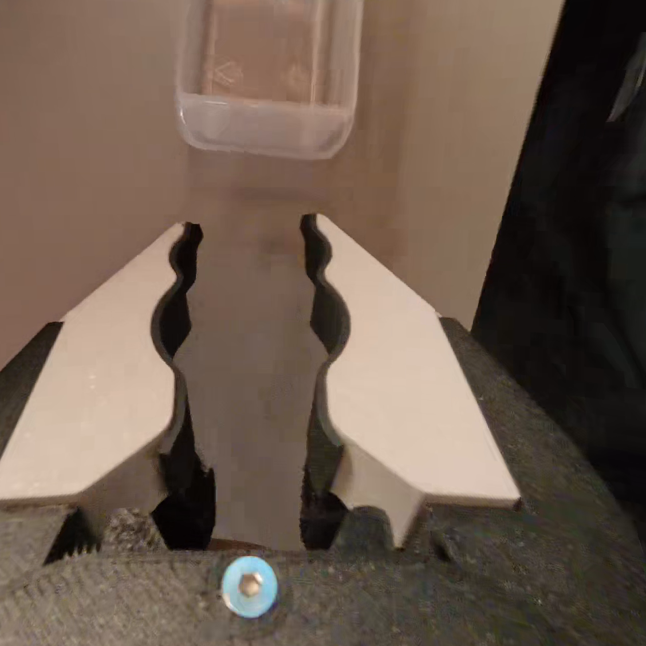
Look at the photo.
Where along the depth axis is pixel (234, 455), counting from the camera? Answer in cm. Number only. 18
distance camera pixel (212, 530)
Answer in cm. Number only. 18
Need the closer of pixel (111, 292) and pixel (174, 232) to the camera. pixel (111, 292)
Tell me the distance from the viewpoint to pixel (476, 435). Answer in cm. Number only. 8
